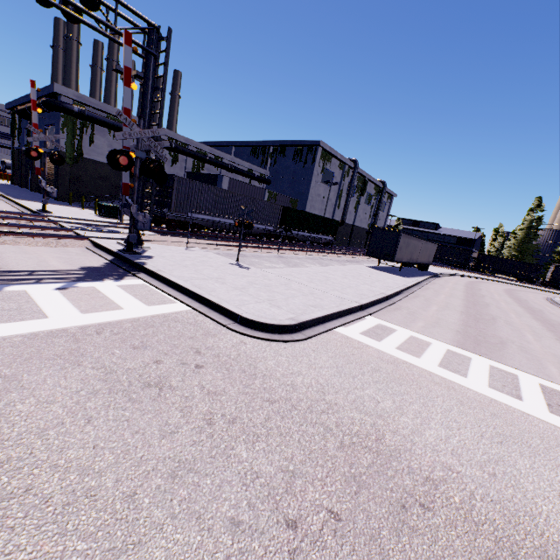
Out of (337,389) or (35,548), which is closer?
(35,548)

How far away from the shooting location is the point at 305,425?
3936 millimetres

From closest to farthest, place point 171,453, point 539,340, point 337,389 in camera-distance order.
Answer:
point 171,453, point 337,389, point 539,340

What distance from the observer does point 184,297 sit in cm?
796

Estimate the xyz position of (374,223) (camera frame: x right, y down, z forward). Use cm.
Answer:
(2280, -1356, 6725)

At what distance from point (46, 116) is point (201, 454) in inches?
1683

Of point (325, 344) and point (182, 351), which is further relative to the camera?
point (325, 344)

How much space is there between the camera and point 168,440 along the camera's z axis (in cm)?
324

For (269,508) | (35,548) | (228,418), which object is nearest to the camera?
(35,548)

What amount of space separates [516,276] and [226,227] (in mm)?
65063

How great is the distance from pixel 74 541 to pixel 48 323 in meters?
4.32

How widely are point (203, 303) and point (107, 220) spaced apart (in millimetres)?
17899

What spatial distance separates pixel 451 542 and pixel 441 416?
7.75 ft

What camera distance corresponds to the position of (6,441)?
2.84 meters

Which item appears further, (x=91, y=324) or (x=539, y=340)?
(x=539, y=340)

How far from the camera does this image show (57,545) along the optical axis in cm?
212

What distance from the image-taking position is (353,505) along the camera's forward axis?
9.55 feet

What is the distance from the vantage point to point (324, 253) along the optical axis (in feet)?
100

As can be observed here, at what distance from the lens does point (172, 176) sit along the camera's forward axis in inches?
774

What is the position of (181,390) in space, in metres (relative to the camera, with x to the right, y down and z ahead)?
(-1.45, 1.64, 4.14)

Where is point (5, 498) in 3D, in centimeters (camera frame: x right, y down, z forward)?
(-231, 184, 235)

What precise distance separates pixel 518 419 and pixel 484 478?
2407 millimetres

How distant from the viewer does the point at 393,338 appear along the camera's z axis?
8367 millimetres
